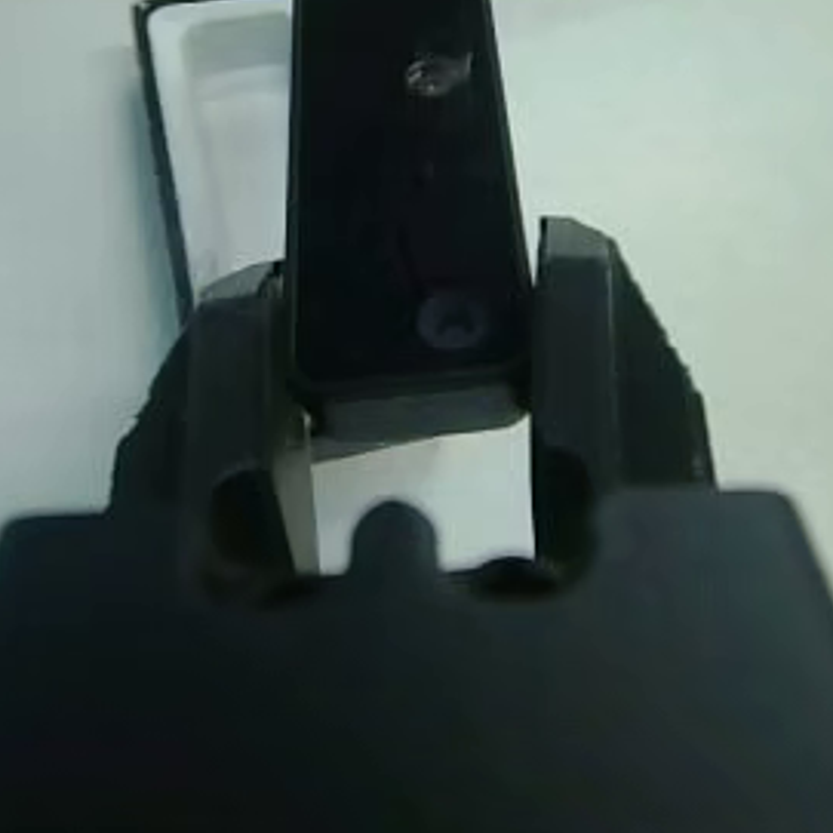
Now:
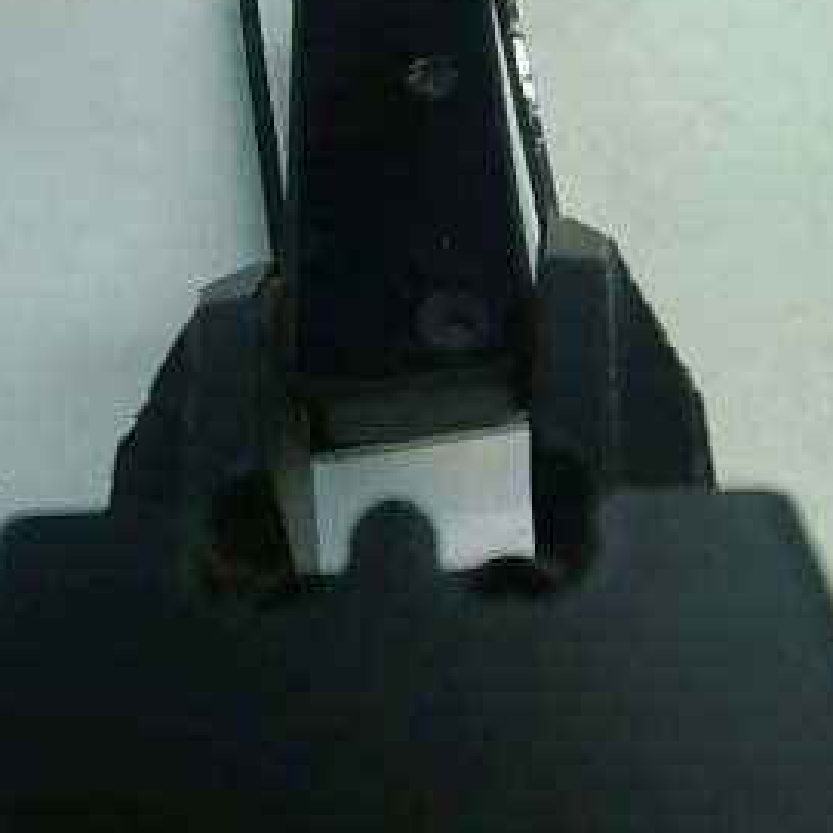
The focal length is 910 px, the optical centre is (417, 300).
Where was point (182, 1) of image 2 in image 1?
[84, 94]
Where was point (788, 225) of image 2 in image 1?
hidden
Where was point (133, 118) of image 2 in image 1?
[38, 192]
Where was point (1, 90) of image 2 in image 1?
out of view
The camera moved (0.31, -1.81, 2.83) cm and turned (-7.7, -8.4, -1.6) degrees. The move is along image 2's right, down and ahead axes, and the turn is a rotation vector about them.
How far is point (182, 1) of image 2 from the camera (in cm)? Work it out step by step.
Same point in image 1: (84, 94)
Lens distortion: small
With the camera's turn undone = (84, 94) rotated by (7.7, 8.4, 1.6) degrees = (226, -35)
Disparity in x = 226 - 182 = 44 px
Pixels from centre = 226 - 417 = -191 px
Depth = (focal length * move right - pixels from centre * move ahead) / disparity = (910 * 0.31 - (-191) * 2.83) / 44 = (282.1 - (-540.53)) / 44 = 822.63 / 44 = 18.7 cm
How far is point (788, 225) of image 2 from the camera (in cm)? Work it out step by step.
Same point in image 1: hidden, so can't triangulate
Depth ≈ 17.2 cm
